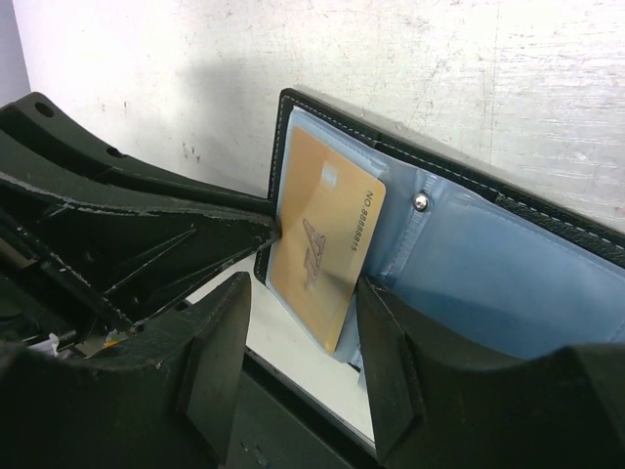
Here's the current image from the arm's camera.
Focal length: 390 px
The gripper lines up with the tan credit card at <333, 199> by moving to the right.
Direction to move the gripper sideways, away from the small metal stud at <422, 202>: left.
